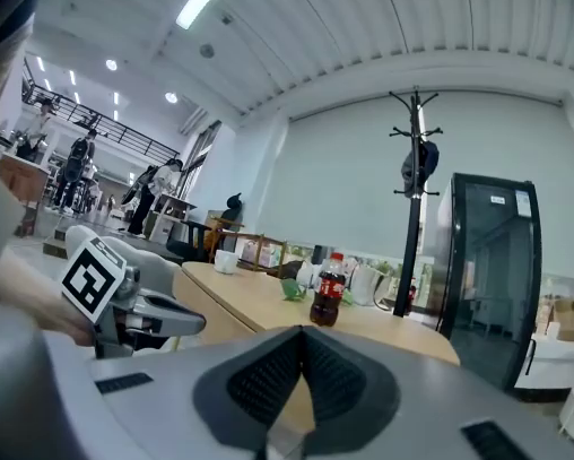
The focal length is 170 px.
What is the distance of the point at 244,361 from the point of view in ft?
0.196

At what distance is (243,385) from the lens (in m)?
0.053

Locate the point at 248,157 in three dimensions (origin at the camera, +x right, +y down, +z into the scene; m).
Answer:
(-0.573, -1.046, 2.384)

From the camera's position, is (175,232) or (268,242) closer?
(268,242)

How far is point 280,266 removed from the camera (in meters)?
1.274

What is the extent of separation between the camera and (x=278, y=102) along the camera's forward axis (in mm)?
2232

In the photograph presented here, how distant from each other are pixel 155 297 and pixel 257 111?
3177 millimetres

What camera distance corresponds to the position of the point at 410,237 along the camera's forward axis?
61.9 cm

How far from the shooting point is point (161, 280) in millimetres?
967

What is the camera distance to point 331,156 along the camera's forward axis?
1.698 meters

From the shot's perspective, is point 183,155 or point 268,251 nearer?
point 268,251

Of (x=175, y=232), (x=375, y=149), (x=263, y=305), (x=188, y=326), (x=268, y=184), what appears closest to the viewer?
(x=188, y=326)

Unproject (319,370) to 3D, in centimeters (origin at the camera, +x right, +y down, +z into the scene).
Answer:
(1.6, 7.5, 7.3)

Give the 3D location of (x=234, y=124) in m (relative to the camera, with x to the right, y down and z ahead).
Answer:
(-0.995, -1.939, 2.882)

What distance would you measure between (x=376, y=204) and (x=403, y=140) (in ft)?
2.232

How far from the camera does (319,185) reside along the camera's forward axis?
1688mm

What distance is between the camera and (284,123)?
233.9 cm

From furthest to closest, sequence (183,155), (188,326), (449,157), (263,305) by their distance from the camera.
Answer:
(183,155) > (449,157) > (263,305) > (188,326)

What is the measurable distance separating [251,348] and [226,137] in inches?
156.83

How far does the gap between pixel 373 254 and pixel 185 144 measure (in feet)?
29.393

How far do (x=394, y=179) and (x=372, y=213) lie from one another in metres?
0.352

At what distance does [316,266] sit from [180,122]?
8.956m

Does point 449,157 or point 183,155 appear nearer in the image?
point 449,157
